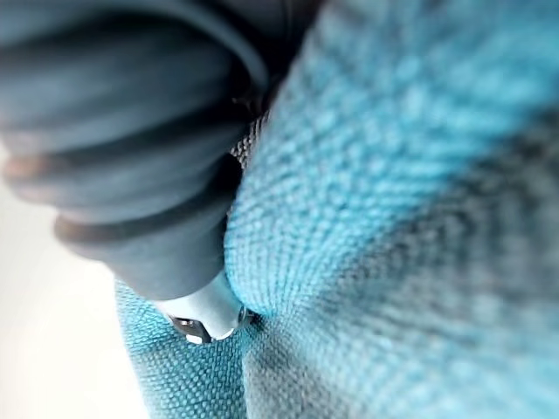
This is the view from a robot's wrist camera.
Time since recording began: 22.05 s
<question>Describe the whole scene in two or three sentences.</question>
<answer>A dark, ribbed gripper part comes in from the upper left, ending in a pale tip that meets some woven fabric. The fabric is bright blue with grey areas and bunches into folds around the tip. The background at the lower left is plain and very bright, and much of the photo is blurry.</answer>
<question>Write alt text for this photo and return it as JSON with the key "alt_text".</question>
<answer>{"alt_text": "Close-up of a dark ribbed gripper part with a pale tip against blue and grey woven fabric"}</answer>
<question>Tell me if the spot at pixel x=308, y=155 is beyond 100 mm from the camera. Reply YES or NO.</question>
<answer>NO</answer>
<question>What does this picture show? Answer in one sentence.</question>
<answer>It shows a close-up of a dark, ribbed gripper part with a pale tip touching woven fabric in blue and grey.</answer>
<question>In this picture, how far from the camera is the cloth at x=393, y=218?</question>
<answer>From the lens, the cloth at x=393, y=218 is about 49 mm away.</answer>
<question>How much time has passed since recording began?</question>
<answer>22.05 seconds have passed since recording began.</answer>
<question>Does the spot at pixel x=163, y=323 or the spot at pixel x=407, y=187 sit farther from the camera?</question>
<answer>Seen from the camera, of the spot at pixel x=163, y=323 and the spot at pixel x=407, y=187 the further one is the spot at pixel x=163, y=323.</answer>
